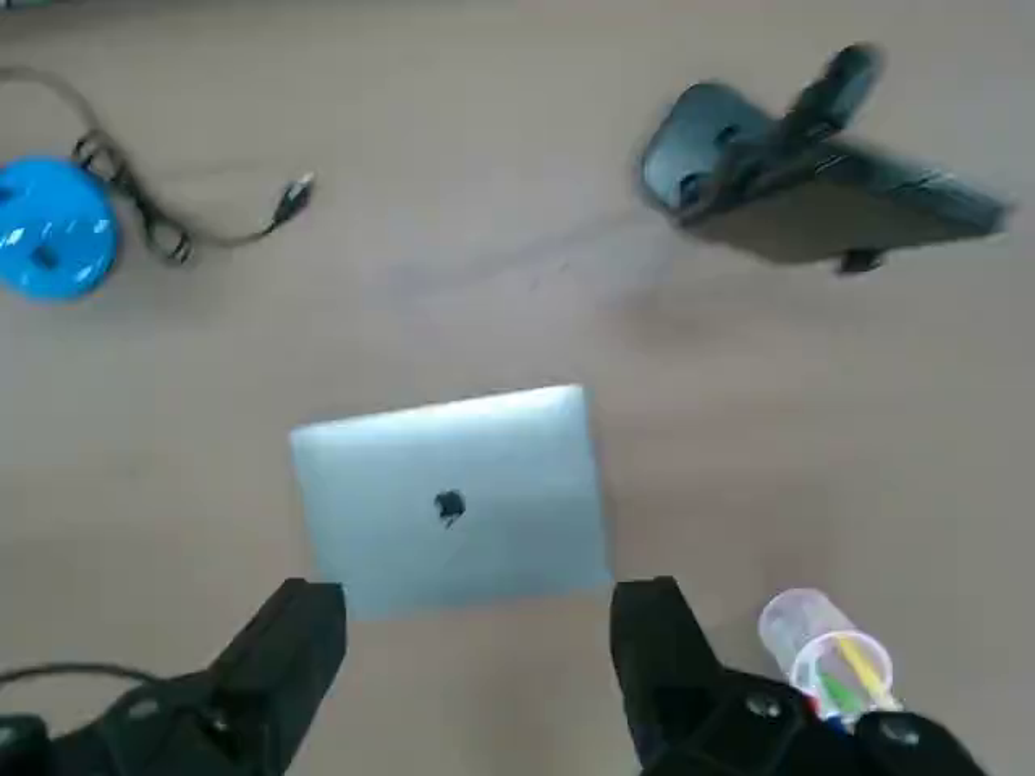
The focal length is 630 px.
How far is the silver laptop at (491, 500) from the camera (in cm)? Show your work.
Actual span ≈ 30.2 cm
Edges: (309, 528), (597, 484)
Apparent span = √((597 - 309)² + (528 - 484)²) = 291 px
Distance from the camera = focal length · actual span / apparent span = 630 · 30.2 / 291 = 65.4 cm
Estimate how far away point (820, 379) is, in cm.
62.1
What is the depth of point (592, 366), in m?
0.63
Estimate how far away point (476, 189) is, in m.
0.61
